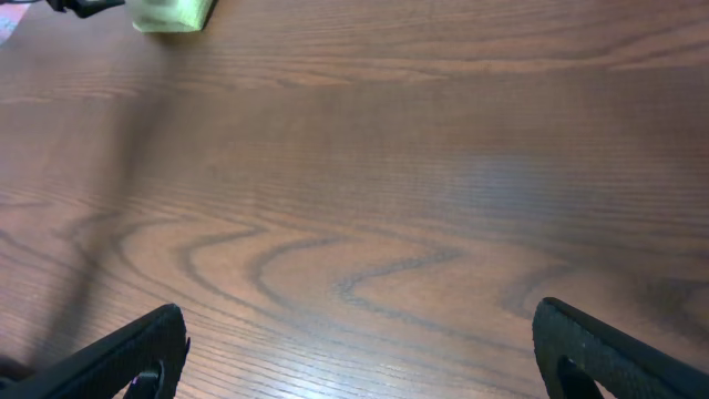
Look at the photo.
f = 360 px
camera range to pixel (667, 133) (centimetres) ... 27.8
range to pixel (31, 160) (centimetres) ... 56.7
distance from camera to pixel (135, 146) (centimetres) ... 49.1
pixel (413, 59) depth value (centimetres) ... 38.9
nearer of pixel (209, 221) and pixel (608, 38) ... pixel (608, 38)
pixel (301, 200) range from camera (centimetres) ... 36.9
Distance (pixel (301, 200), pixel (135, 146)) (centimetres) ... 28.4
